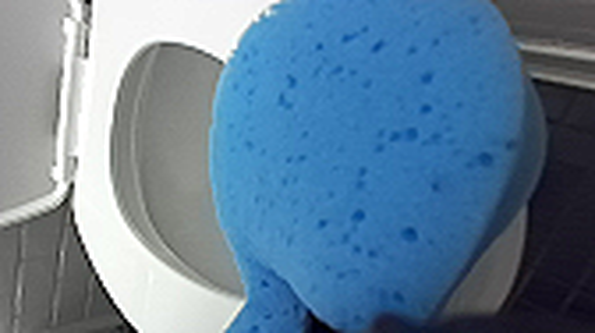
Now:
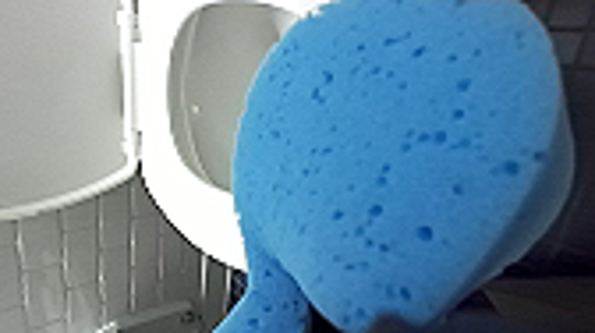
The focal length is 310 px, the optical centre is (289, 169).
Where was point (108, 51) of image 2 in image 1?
[46, 61]
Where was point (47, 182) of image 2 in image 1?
out of view
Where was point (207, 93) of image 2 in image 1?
[162, 123]
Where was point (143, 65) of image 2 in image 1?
[88, 85]
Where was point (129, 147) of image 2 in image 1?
[59, 174]
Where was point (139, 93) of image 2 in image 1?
[80, 115]
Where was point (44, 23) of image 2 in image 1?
out of view
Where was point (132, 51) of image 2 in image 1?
[76, 66]
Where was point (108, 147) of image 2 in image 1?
[34, 169]
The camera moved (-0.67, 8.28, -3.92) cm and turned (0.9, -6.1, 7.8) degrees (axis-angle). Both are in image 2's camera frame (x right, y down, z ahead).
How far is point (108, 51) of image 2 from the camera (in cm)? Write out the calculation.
Same point in image 1: (46, 61)
Lens distortion: small
With the camera's turn undone = (46, 61) rotated by (-0.9, 6.1, -7.8) degrees = (85, 103)
Disparity in y = 103 - 51 = 52 px
Pixels from centre = 103 - 169 = -66 px
Depth = (focal length * move down - pixels from centre * move ahead) / disparity = (310 * 8.28 - (-66) * (-3.92)) / 52 = (2566.8 - 258.72) / 52 = 2308.08 / 52 = 44.4 cm
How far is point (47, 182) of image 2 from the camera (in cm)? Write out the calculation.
Same point in image 1: out of view, so can't triangulate
Depth by eye ≈ 43.5 cm
